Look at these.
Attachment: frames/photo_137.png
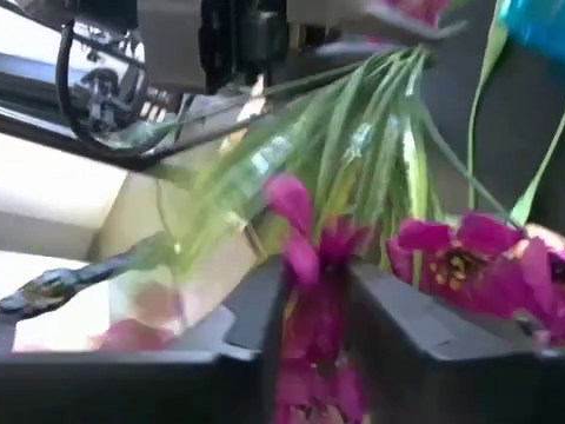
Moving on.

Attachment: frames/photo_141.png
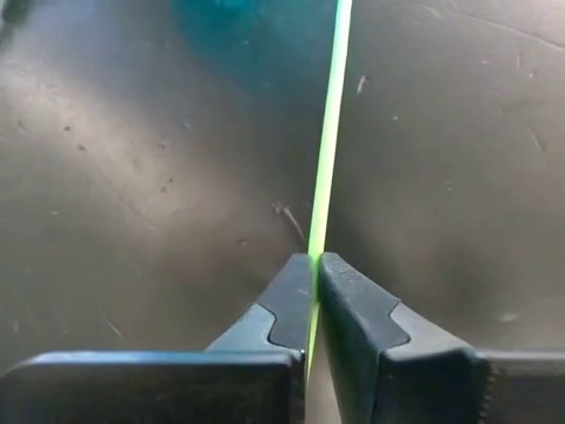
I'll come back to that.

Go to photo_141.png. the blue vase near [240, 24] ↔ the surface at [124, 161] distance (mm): 70
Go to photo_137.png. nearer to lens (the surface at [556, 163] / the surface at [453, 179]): surface at [556, 163]
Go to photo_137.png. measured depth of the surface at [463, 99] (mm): 543
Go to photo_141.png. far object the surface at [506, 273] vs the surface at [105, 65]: surface at [105, 65]
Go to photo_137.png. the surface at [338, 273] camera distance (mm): 109
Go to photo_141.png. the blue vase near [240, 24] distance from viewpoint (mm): 146
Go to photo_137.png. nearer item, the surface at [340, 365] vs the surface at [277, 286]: surface at [277, 286]
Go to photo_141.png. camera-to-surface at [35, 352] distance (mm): 150
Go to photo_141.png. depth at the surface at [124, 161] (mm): 149
